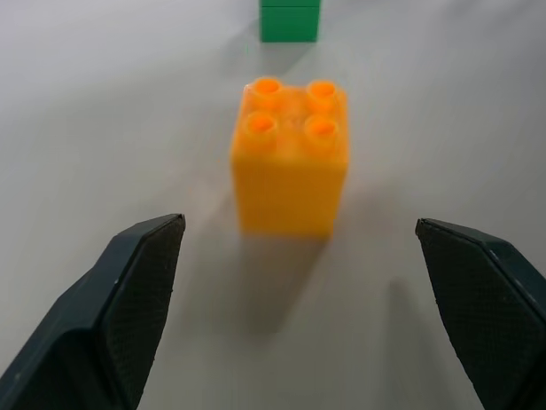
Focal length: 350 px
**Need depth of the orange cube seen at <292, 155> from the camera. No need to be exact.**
The range from the camera to the orange cube seen at <292, 155> is 10 cm.

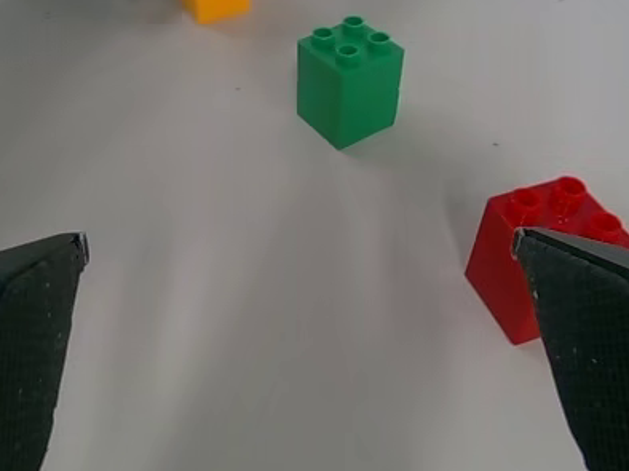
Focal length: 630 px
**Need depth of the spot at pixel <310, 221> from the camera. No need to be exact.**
The range from the camera to the spot at pixel <310, 221> is 24 cm.

